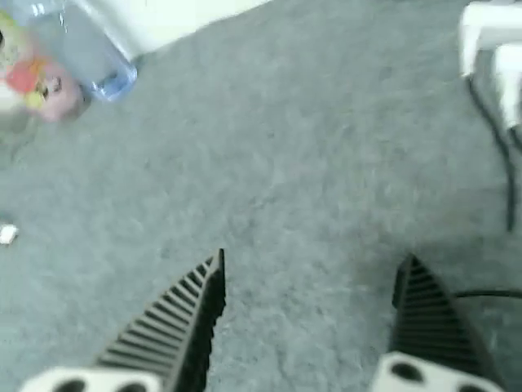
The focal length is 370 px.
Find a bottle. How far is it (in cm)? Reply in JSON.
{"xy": [62, 24], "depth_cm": 41.9}
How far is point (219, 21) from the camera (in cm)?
48.1
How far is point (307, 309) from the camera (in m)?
0.27
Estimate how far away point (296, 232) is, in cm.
29.8
